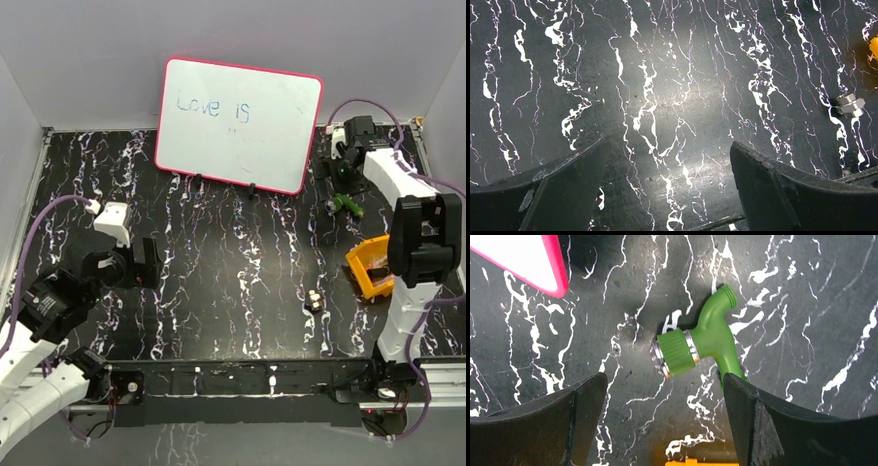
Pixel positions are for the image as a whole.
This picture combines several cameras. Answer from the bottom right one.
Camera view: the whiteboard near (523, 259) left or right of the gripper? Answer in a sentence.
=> Aligning the TCP with the whiteboard near (523, 259) requires a shift to the left.
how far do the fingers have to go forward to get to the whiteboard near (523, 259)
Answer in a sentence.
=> The along-axis distance from the fingertips to the whiteboard near (523, 259) works out to 40 millimeters.
